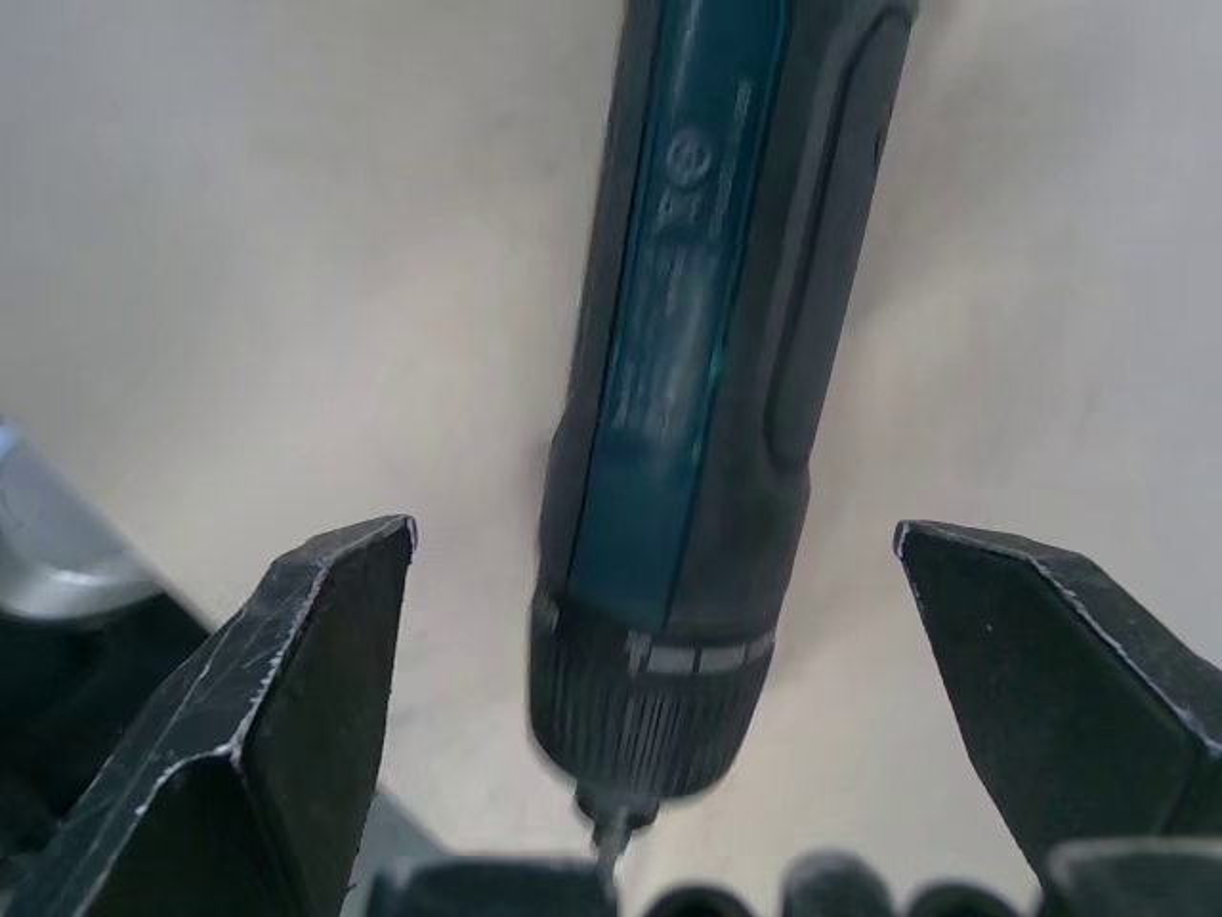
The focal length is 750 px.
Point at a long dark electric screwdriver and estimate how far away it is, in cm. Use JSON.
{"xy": [753, 104], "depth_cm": 8.3}
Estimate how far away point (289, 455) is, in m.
0.14
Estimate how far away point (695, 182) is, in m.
0.09
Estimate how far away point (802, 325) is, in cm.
9.3
